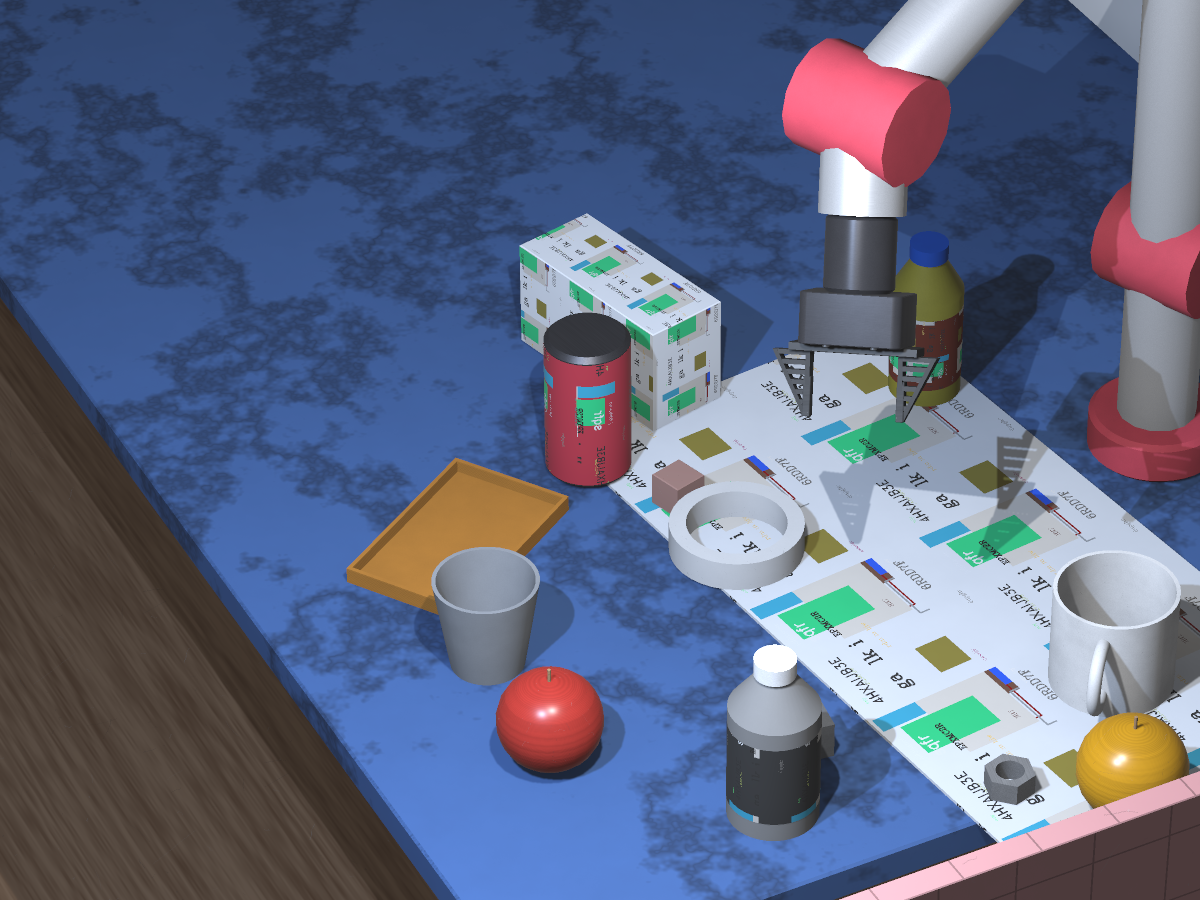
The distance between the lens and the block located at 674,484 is 3.8 metres.
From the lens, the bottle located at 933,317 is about 3.9 metres away.
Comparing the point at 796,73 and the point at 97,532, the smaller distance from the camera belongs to the point at 796,73.
